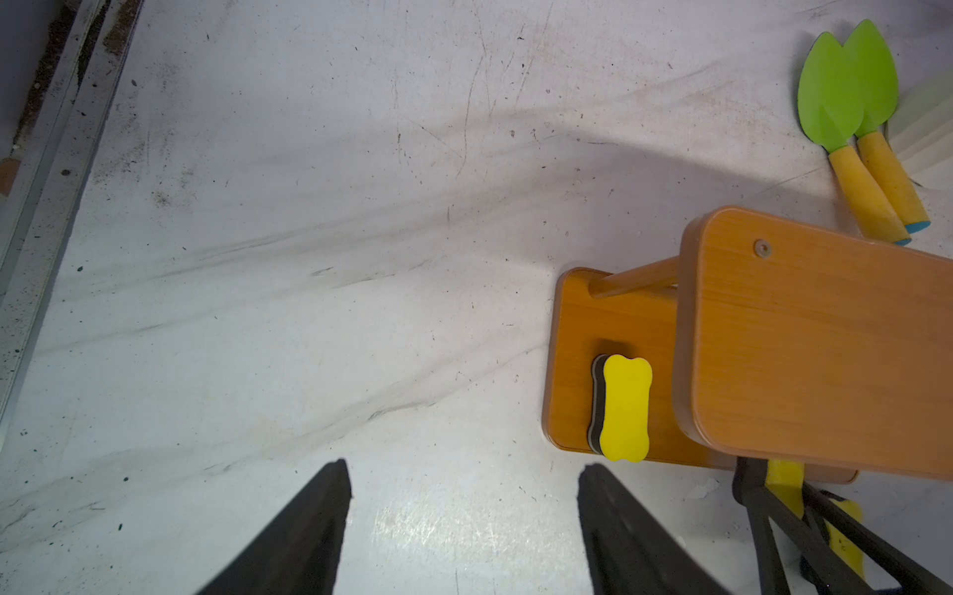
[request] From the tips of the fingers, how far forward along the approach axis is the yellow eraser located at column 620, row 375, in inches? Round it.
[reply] 5 inches
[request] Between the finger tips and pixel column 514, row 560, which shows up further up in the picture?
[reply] the finger tips
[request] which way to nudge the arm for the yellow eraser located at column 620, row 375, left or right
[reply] right
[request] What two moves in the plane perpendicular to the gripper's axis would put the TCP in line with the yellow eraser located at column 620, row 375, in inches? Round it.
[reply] right by 4 inches, then down by 3 inches
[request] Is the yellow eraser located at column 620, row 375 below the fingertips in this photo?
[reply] no
